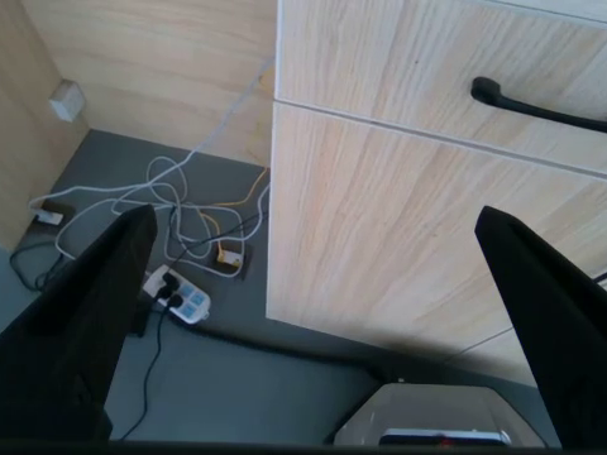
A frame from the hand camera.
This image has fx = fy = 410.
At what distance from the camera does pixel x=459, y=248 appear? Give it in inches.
Around 20.9 inches.
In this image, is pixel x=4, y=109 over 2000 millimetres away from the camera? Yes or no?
no
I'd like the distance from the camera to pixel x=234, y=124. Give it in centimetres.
Approximately 103.6 centimetres.
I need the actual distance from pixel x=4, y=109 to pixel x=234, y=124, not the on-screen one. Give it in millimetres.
About 491 millimetres apart.
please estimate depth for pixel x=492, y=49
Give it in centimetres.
Its depth is about 30.0 centimetres.
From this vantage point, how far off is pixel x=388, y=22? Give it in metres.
Around 0.298 metres.
